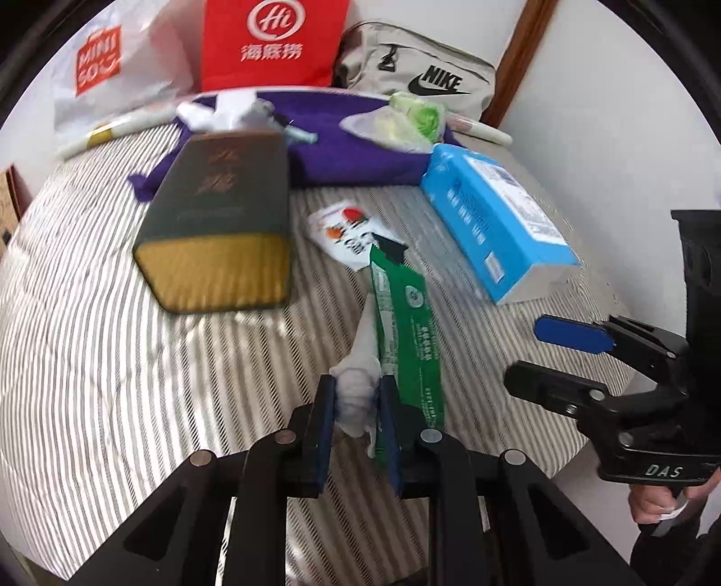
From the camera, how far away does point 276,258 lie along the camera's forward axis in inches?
4.89

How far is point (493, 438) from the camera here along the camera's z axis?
0.150 m

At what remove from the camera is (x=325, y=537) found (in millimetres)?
103

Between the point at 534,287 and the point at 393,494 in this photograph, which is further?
the point at 534,287

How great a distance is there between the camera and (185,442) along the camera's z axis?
0.362 feet

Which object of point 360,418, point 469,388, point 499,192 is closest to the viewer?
point 360,418

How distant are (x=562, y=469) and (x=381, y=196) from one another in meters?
0.295

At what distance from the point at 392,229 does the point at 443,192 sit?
0.068 metres

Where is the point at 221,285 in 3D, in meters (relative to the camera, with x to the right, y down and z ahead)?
(-0.070, -0.014, 0.130)

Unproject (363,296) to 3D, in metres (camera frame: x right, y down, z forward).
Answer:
(0.005, -0.011, 0.181)

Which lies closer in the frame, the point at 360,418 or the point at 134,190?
the point at 360,418

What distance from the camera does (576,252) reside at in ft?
1.074

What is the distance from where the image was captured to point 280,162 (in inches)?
5.54

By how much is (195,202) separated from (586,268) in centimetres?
47.9

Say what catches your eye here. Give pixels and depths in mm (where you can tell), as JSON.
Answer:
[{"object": "bunched white tissue", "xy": [358, 388], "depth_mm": 112}, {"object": "small printed sachet", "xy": [343, 229], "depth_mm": 201}, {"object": "striped bedcover", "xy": [113, 361]}, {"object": "dark box", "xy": [221, 225], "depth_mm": 104}, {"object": "green packet", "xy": [406, 334], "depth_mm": 154}]

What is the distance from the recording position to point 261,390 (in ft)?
0.444

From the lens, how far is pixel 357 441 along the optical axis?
0.438 ft

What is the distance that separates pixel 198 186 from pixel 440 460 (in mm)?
155
